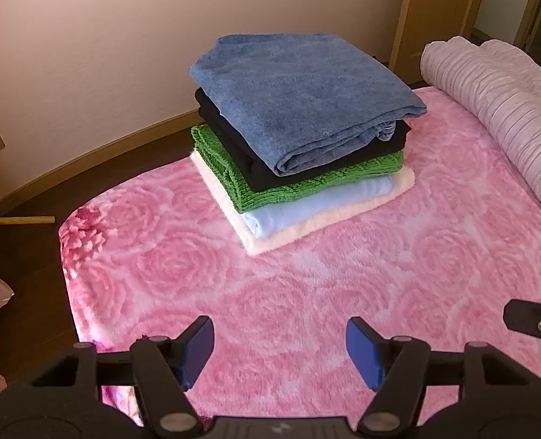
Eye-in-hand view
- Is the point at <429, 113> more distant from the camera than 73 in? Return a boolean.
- False
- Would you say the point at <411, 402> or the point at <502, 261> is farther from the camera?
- The point at <502, 261>.
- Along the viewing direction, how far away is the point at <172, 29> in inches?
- About 45.6 in.
